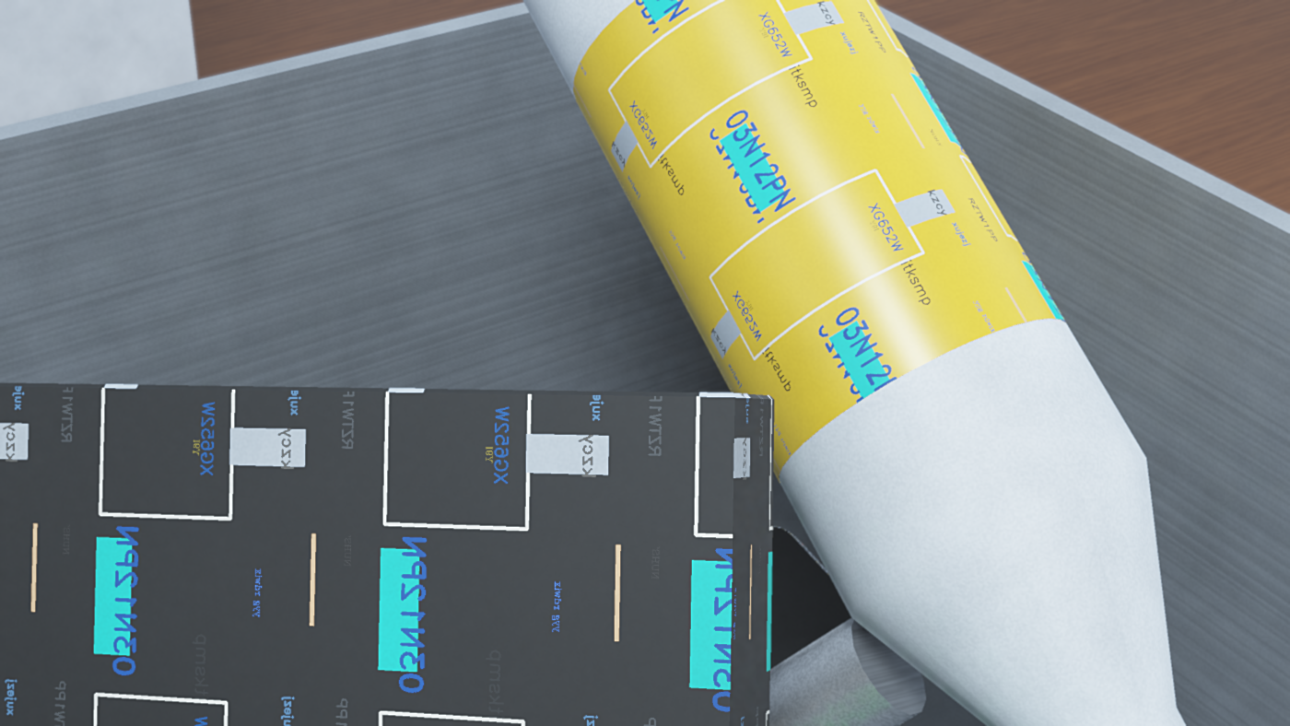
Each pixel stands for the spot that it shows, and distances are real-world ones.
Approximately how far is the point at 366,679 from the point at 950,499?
12.8cm

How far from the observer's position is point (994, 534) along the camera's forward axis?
43.4cm

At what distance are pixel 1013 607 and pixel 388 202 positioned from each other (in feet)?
0.846

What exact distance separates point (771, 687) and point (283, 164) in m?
0.216

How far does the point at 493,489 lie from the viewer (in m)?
0.401

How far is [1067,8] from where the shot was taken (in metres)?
2.704

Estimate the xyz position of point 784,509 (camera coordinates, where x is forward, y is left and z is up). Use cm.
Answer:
(68.5, -4.7, -4.9)

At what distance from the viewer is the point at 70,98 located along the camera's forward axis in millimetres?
1987

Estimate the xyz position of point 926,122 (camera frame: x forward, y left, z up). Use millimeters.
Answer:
(474, -65, 56)

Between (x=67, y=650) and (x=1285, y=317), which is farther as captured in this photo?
(x=1285, y=317)

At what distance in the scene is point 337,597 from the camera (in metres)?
0.410

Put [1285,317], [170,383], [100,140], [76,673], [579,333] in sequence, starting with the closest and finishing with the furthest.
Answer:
1. [76,673]
2. [1285,317]
3. [100,140]
4. [170,383]
5. [579,333]

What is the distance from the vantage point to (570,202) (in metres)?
0.657

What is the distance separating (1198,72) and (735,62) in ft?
7.183

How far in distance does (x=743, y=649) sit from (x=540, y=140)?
27.7 centimetres

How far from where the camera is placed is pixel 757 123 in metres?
0.463

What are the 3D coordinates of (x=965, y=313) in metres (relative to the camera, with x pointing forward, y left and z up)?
(0.448, -0.070, 0.011)

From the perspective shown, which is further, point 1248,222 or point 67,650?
point 1248,222

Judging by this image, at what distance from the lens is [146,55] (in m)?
2.012

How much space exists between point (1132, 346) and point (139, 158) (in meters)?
0.277

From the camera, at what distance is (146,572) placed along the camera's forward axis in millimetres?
423

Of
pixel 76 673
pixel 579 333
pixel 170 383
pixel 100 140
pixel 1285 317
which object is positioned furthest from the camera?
pixel 579 333

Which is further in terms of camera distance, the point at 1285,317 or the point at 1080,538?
the point at 1285,317
